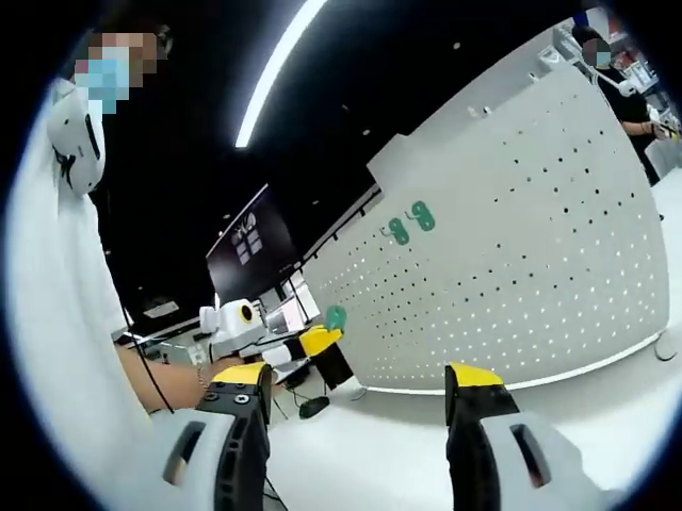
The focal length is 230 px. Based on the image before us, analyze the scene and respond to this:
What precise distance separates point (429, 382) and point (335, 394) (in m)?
0.354

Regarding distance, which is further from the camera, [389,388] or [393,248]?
[389,388]

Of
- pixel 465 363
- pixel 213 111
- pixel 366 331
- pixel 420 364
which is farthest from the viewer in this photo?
pixel 213 111

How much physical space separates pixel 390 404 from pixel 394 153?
10.226 feet

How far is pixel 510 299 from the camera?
0.795 ft

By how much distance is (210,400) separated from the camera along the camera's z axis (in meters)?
0.070

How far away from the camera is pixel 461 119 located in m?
2.122

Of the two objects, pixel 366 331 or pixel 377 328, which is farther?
pixel 366 331

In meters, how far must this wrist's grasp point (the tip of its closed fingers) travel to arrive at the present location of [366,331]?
0.363

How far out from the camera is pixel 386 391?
1.625 feet

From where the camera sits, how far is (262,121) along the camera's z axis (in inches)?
80.90

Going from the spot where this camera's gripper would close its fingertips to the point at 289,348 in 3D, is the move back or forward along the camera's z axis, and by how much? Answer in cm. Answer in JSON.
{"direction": "forward", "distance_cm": 11.2}

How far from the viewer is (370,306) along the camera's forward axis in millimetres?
445

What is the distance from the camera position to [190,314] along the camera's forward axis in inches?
197.73

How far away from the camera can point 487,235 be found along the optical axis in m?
0.250

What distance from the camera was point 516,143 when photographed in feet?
0.607

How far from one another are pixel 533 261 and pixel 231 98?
2.435 metres

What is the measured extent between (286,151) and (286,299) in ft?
7.807

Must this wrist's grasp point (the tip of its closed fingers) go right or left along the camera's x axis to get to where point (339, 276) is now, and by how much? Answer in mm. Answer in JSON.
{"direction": "left", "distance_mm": 42}

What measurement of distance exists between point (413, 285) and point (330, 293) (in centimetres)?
23.5

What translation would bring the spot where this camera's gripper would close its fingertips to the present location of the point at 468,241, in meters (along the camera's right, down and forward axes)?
(0.140, -0.082, 0.143)

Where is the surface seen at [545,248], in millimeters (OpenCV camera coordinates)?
(227, -15, 196)

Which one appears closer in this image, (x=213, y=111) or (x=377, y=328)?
(x=377, y=328)

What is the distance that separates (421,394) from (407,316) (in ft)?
0.632

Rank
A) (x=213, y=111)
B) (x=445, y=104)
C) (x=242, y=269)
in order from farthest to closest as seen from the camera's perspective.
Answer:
1. (x=445, y=104)
2. (x=213, y=111)
3. (x=242, y=269)

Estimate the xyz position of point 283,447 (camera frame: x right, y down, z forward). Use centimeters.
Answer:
(-16.1, 43.2, 37.0)

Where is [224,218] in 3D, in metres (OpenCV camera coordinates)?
(-1.960, -0.649, 2.976)
